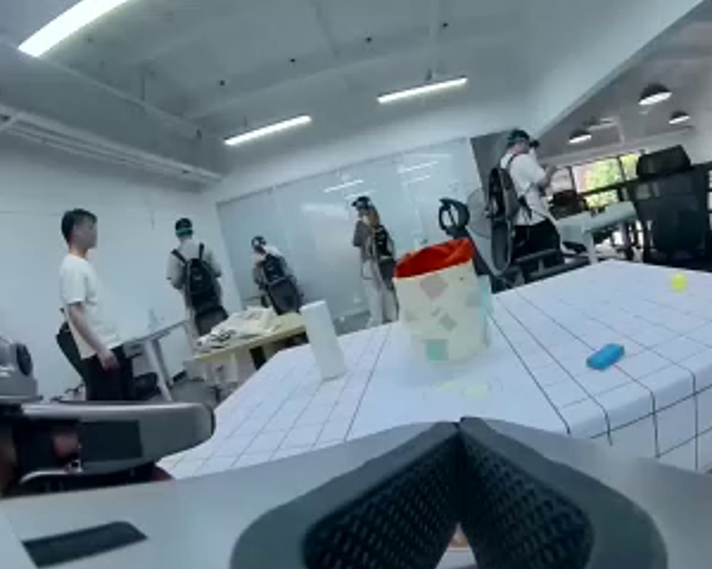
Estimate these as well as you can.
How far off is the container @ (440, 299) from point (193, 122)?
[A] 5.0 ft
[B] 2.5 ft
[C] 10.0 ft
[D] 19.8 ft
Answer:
[D]
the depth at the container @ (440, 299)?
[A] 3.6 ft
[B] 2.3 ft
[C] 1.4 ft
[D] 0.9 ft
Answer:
[B]
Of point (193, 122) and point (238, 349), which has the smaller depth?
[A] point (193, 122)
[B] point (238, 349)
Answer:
[B]
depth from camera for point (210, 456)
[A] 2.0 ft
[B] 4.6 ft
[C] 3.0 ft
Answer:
[A]
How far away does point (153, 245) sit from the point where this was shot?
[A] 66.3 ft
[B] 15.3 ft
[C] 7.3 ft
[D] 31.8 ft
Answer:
[B]
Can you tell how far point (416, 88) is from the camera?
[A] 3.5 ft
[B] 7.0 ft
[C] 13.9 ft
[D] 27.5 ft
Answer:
[C]
